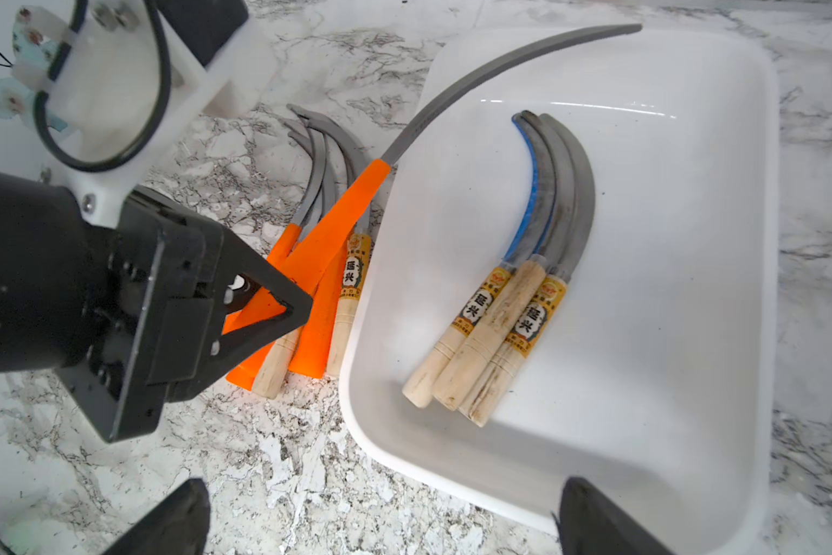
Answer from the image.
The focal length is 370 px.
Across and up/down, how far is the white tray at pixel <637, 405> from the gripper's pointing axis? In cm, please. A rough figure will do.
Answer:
It's 20 cm right and 10 cm down.
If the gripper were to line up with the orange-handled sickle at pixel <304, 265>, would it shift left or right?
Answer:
It's left for the orange-handled sickle at pixel <304, 265>.
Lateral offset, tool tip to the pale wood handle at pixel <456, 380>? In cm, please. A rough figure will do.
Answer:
Just about 6 cm right.
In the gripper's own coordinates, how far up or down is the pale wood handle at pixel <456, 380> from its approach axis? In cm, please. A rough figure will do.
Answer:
The gripper should go 9 cm down.
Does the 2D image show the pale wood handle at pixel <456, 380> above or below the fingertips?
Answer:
The pale wood handle at pixel <456, 380> appears above the fingertips in the 2D image.
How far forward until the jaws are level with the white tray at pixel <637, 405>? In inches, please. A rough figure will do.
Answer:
6 in along the approach axis.
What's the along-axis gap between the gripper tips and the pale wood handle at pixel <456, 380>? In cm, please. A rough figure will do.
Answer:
Close to 15 cm.
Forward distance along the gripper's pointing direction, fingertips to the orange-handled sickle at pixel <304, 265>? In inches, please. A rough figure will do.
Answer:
5 in or so.
